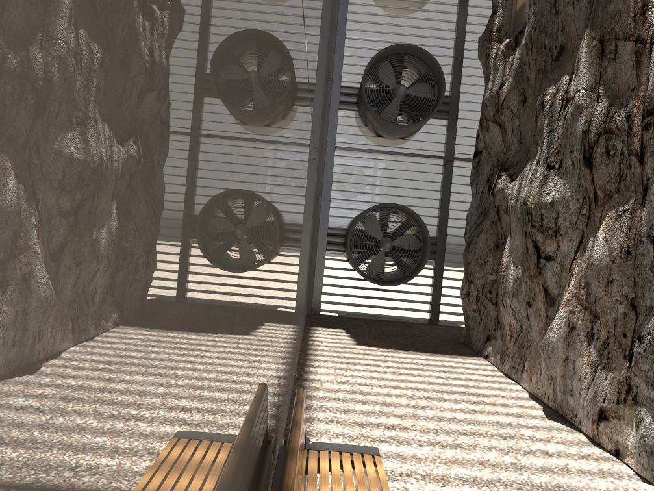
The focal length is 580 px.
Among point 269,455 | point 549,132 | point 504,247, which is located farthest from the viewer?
point 504,247

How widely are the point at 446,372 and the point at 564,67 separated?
419 cm

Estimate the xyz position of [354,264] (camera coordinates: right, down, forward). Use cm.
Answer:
(53, 35, 1102)

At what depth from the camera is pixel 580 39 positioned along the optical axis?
6.51m

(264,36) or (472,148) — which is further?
(472,148)

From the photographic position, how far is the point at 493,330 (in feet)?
29.7

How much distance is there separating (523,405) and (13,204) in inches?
268

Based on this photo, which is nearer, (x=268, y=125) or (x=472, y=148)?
(x=268, y=125)

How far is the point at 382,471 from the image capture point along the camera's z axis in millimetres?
3096

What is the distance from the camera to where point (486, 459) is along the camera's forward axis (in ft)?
15.3

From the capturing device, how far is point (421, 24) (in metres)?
12.4

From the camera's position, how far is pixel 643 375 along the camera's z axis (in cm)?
472

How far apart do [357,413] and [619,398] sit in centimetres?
234

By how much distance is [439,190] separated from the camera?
12.4 metres

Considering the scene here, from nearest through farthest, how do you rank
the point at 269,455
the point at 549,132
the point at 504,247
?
the point at 269,455 < the point at 549,132 < the point at 504,247

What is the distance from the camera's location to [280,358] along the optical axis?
2845 millimetres

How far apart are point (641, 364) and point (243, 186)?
4.72 meters

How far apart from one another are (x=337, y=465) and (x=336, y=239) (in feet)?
30.6

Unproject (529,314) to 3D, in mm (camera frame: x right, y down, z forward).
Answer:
(2566, 876, 7289)

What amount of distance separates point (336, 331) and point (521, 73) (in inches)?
206

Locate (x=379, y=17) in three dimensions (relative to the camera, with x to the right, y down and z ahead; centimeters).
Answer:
(114, -493, 1243)

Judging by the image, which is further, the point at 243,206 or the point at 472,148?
the point at 472,148

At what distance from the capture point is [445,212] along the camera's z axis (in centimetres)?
1237
